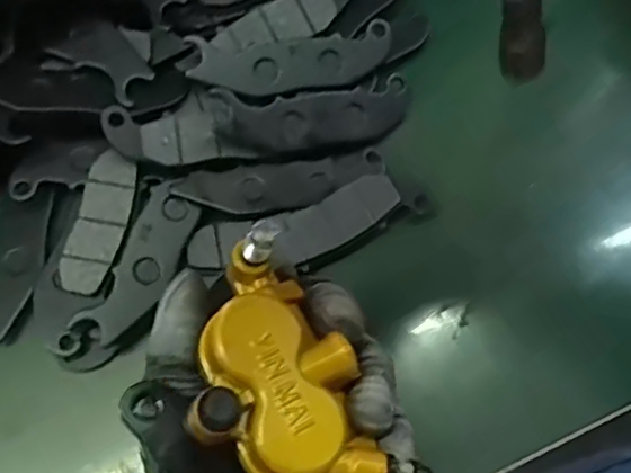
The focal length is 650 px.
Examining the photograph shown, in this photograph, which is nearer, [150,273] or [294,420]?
[294,420]

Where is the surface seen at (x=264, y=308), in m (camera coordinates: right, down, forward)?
(-0.017, 0.024, 0.216)

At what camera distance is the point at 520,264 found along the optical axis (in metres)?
0.498

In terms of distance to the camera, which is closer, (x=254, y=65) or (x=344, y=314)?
(x=344, y=314)

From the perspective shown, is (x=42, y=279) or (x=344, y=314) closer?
(x=344, y=314)

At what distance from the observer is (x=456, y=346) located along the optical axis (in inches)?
20.63

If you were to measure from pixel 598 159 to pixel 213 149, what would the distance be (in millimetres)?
259

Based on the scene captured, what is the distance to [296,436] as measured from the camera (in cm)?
20.0

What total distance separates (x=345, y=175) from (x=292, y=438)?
16.0cm

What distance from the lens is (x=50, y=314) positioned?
30.2 centimetres

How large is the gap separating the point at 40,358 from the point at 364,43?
0.223m

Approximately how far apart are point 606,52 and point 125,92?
279mm

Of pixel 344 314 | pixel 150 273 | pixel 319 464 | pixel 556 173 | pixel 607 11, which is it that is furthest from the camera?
pixel 556 173

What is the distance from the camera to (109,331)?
0.293 m

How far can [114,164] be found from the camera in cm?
31.7

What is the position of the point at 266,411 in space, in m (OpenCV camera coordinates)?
(-0.015, 0.054, 0.201)

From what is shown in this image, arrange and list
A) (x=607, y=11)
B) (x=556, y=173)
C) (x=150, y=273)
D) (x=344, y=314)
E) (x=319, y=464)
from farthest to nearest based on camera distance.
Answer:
(x=556, y=173), (x=607, y=11), (x=150, y=273), (x=344, y=314), (x=319, y=464)

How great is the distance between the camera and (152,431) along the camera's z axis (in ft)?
0.719

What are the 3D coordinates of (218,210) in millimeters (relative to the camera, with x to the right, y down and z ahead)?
(-47, -13, 318)

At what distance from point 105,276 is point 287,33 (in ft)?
0.503

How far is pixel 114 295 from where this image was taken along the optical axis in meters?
0.299

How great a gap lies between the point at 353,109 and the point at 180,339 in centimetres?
15.7

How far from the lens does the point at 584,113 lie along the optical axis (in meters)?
0.424
